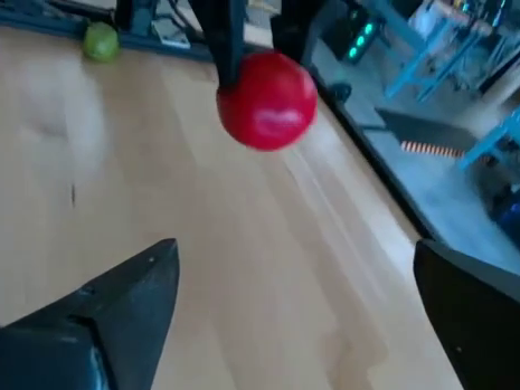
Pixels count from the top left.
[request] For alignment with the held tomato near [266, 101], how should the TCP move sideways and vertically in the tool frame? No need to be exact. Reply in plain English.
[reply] Along its own axes, the gripper should go toward the held tomato near [266, 101] by 9mm to the left and 35mm up.
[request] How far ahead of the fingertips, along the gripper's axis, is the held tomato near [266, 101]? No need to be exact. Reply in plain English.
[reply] Looking down the gripper's axis, the fingertips are behind the held tomato near [266, 101] by 133mm.
